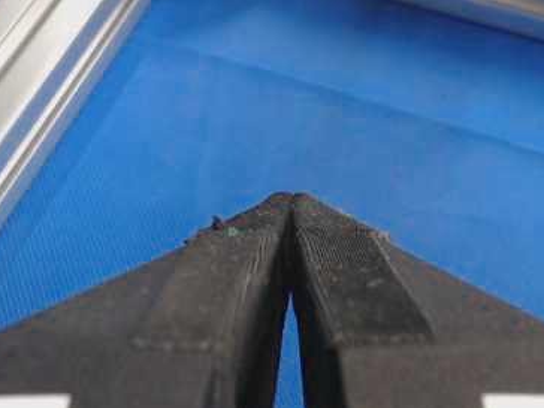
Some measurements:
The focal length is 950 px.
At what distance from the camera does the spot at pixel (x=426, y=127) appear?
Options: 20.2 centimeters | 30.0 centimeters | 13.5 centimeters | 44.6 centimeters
30.0 centimeters
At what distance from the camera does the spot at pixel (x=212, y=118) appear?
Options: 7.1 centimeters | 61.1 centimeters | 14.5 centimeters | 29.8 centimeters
29.8 centimeters
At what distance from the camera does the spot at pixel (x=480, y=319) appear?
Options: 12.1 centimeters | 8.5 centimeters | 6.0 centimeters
8.5 centimeters
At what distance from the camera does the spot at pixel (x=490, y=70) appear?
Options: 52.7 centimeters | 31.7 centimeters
31.7 centimeters
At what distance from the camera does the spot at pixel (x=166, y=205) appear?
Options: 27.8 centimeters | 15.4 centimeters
27.8 centimeters
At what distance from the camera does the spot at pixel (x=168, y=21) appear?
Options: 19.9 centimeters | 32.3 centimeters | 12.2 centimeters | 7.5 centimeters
32.3 centimeters
